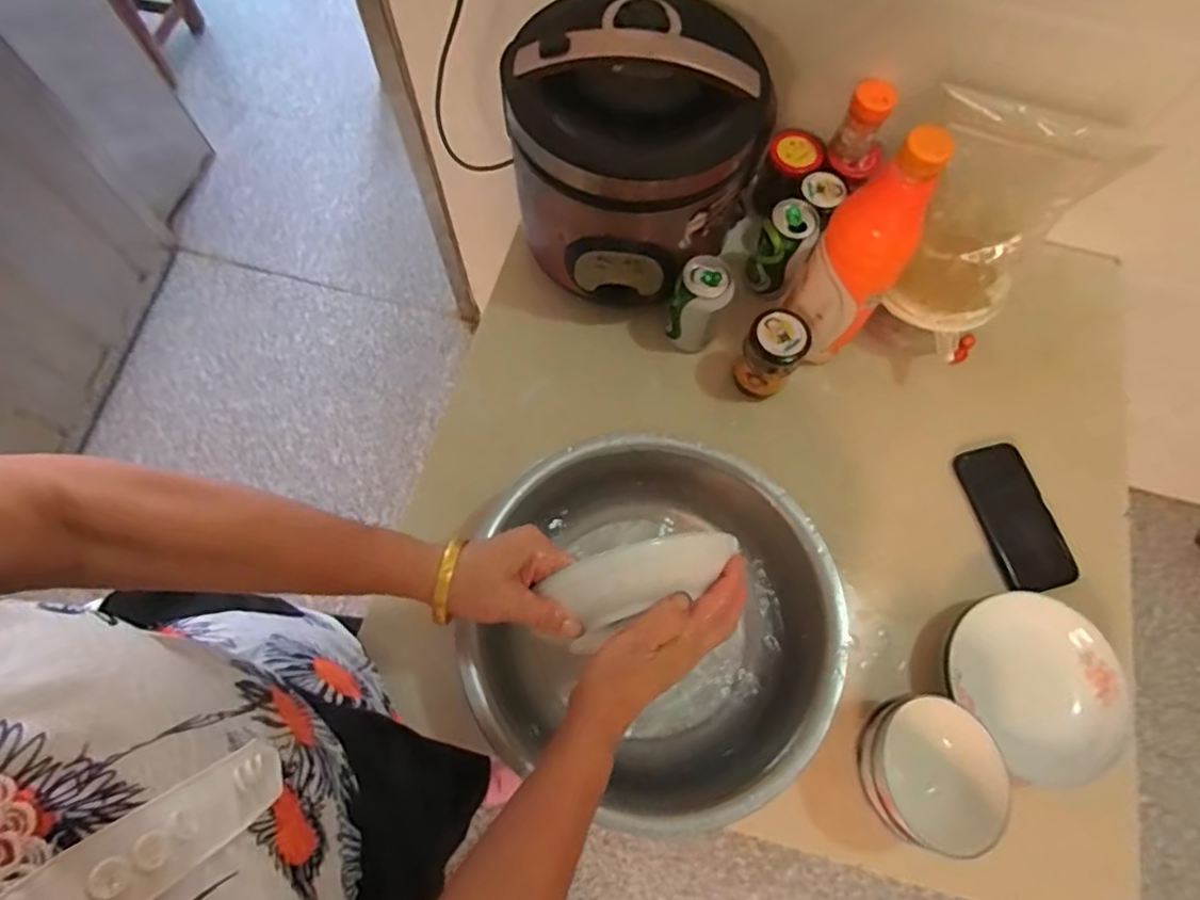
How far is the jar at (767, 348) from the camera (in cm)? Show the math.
Opposite edges: (797, 314), (740, 391)
Actual size ≈ 10.7 cm
Size in the image = √((797 - 740)² + (391 - 314)²) = 96 px
Focal length ≈ 620 px
Depth = focal length · actual size / size in the image = 620 · 10.7 / 96 = 69.1 cm
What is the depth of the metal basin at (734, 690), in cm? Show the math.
Opposite edges: (653, 436), (653, 836)
Actual size ≈ 38.6 cm
Size in the image = 836 - 436 = 400 px
Depth = focal length · actual size / size in the image = 620 · 38.6 / 400 = 59.8 cm
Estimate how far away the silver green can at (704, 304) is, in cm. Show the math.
Opposite edges: (720, 258), (675, 348)
Actual size ≈ 11.5 cm
Size in the image = √((720 - 675)² + (348 - 258)²) = 101 px
Depth = focal length · actual size / size in the image = 620 · 11.5 / 101 = 70.6 cm
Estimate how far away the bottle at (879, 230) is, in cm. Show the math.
Opposite edges: (952, 139), (805, 362)
Actual size ≈ 26.9 cm
Size in the image = √((952 - 805)² + (362 - 139)²) = 267 px
Depth = focal length · actual size / size in the image = 620 · 26.9 / 267 = 62.5 cm
